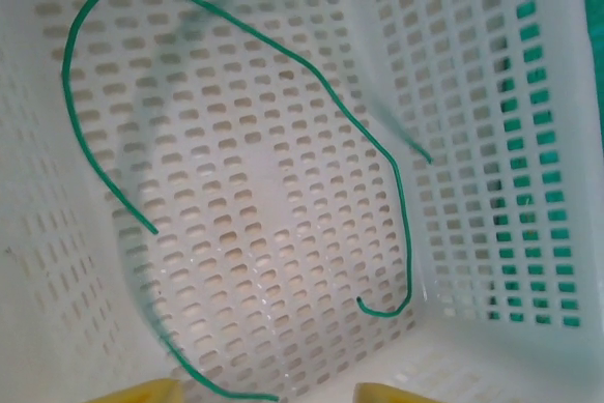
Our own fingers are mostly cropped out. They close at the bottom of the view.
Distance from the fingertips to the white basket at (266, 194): 6 inches.
